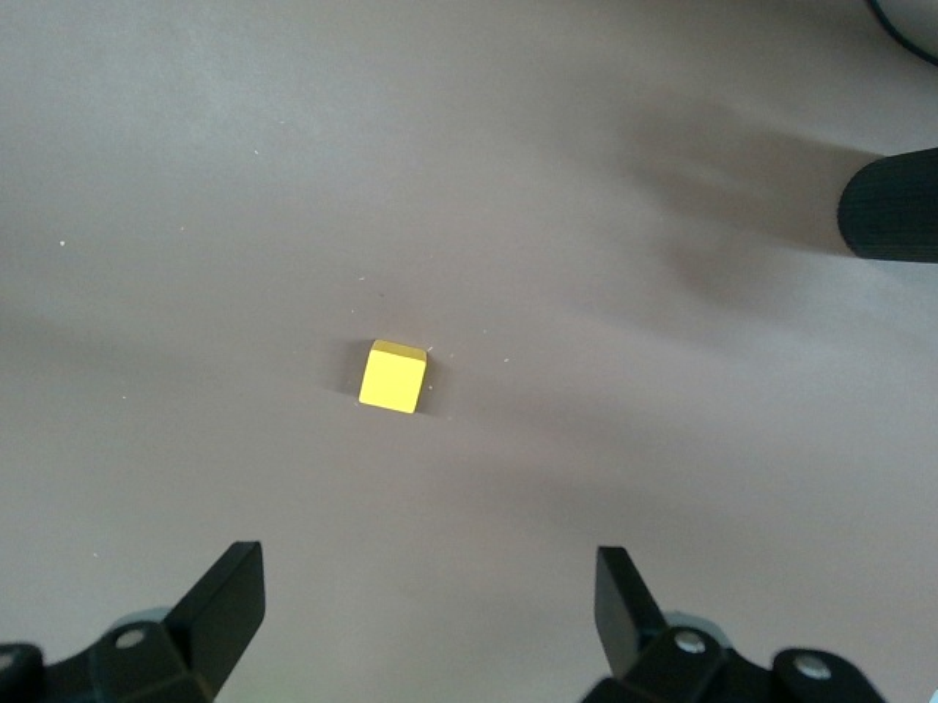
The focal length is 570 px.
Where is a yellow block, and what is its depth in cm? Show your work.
Location: (396, 366)
Opposite edges: (365, 369), (420, 383)
Apparent span = √((420 − 365)² + (383 − 369)²) = 57 px
Actual span ≈ 4.9 cm
Distance from the camera = focal length × actual span / apparent span = 570 × 4.9 / 57 = 49.0 cm
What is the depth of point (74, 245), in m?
0.50
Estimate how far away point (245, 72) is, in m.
0.48
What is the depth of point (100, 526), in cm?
55.5
